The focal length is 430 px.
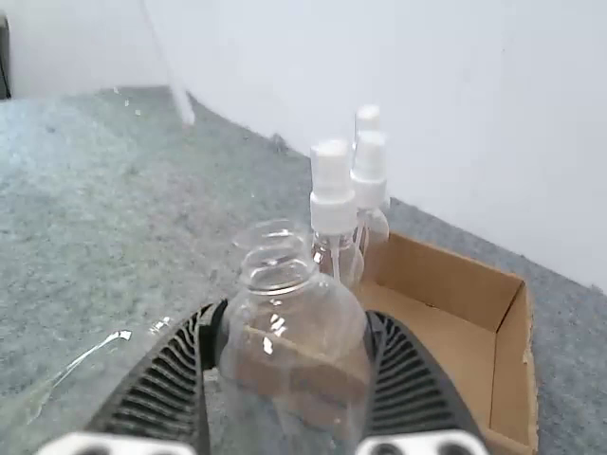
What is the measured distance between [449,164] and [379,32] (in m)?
0.158

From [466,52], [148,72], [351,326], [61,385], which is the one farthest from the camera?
[148,72]

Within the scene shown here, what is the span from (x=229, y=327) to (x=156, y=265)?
22.7 centimetres

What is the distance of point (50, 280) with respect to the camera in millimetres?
297

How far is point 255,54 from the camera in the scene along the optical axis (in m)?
0.546

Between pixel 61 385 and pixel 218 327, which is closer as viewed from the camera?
pixel 218 327

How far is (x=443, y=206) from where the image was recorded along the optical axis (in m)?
0.478

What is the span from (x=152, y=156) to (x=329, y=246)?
318mm

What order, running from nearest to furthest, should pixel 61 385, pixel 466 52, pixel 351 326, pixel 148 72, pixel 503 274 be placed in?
1. pixel 351 326
2. pixel 61 385
3. pixel 503 274
4. pixel 466 52
5. pixel 148 72

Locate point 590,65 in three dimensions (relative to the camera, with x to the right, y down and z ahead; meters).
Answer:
(0.233, -0.137, 0.359)

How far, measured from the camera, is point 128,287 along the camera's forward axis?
0.300 metres

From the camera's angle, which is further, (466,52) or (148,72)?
(148,72)

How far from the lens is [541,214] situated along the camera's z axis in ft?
1.384

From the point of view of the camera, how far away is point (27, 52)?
86.3 cm

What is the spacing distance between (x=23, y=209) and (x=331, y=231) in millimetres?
284

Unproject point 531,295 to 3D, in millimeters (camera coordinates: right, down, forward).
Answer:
(190, 58, 372)

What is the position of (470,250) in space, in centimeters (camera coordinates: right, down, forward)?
(15.7, 2.2, 42.4)

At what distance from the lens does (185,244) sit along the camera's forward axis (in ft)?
1.151

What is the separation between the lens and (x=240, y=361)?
4.48 inches

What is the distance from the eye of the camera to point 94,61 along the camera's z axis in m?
0.754

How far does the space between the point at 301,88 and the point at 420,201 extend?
0.200 meters

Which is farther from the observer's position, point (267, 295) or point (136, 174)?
point (136, 174)

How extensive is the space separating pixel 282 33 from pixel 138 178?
0.813ft
